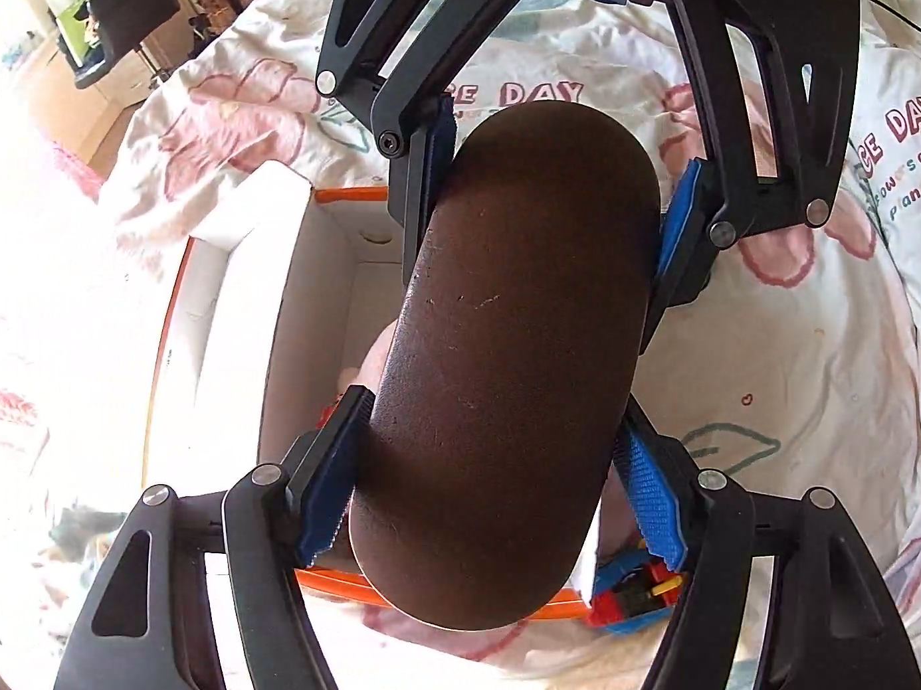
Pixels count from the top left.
Prompt: Of the orange-edged white box and the brown oval case, which sits deeper in the scene?
Response: The orange-edged white box.

Prompt: Teleop here, how wide is the brown oval case so I can set the jaws?
Response: 64 millimetres.

Prompt: The brown oval case at [506, 365] from the orange-edged white box at [313, 265], distance?
Response: 202 millimetres.

Prompt: depth from camera for the flowered quilt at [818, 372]
Response: 248 millimetres.

